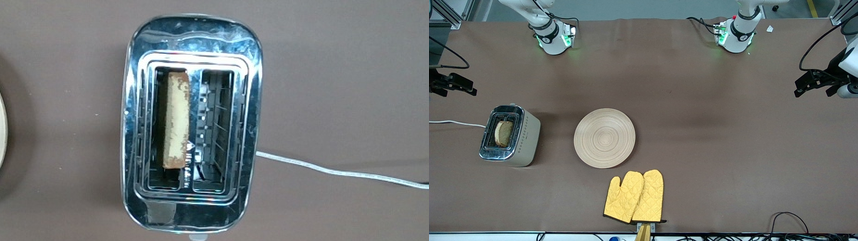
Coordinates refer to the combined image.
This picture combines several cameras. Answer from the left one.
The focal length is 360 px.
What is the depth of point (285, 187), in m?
0.60
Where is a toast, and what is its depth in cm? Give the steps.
Pixel: (175, 119)
Edge pixels: (174, 167), (180, 72)
Apparent span = √((180 - 174)² + (167 - 72)²) = 95 px
True span ≈ 10.1 cm
Depth = focal length × true span / apparent span = 360 × 10.1 / 95 = 38.3 cm
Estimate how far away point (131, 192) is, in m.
0.42
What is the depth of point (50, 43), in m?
0.56
